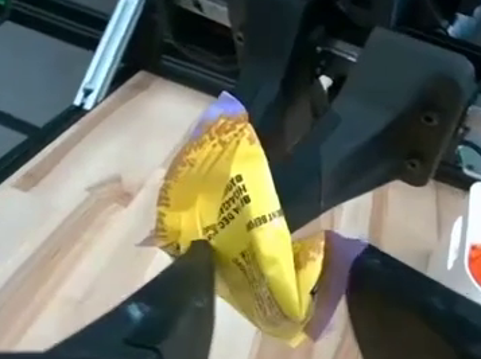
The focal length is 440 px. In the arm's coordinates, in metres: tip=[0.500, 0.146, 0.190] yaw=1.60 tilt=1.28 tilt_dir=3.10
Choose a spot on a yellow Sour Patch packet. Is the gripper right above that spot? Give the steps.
Yellow Sour Patch packet: at (218, 205)
Spot straight below the gripper: (290, 265)
Offset right in the image ≈ -0.021 m
Offset up in the image ≈ 0.004 m
Image right, in the arm's axes = (cos(yaw), sin(yaw)) = (cos(1.60), sin(1.60)) = (-0.029, 1.000)
Image up, in the arm's axes = (-sin(yaw), cos(yaw)) = (-1.000, -0.029)
Move = offset right · image right + offset up · image up = -0.021 · (-0.029, 1.000) + 0.004 · (-1.000, -0.029) = (-0.003, -0.021) m
Goal = tip + move = (0.500, 0.146) + (-0.003, -0.021) = (0.497, 0.125) m
Length of the move = √((-0.003)² + (-0.021)²) = 0.021 m
Lined up (within 0.02 m)? 0.021 ≥ 0.02, so no
